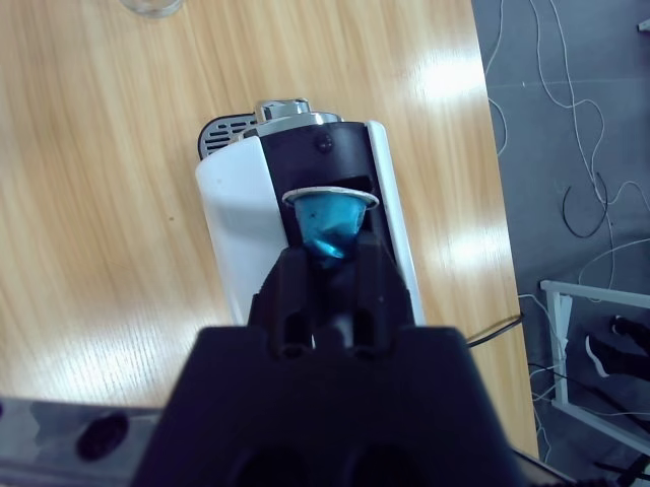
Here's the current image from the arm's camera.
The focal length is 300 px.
Measured from the camera, the farther of the spot at pixel [615, 142] and the blue capsule at [327, 221] is the spot at pixel [615, 142].
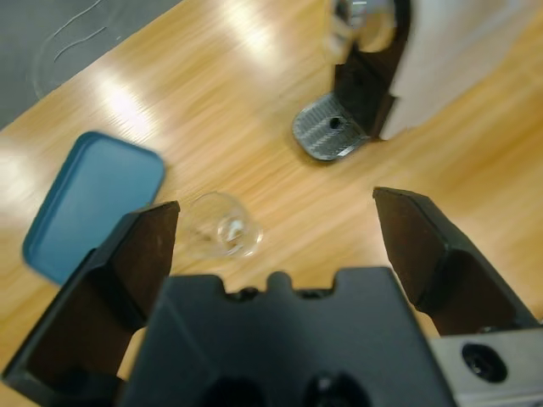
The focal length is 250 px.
Measured from the camera, the farther of the spot at pixel [53, 147] and the spot at pixel [281, 265] is the spot at pixel [53, 147].
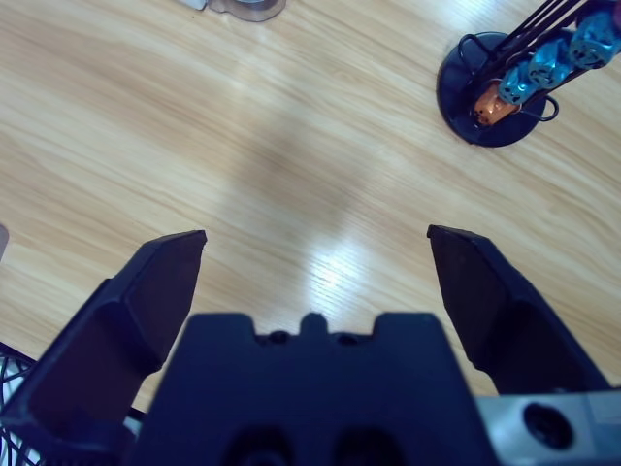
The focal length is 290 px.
Measured from the camera, the farther of the black capsule stand at [457, 92] and the spot at pixel [480, 272] is the black capsule stand at [457, 92].
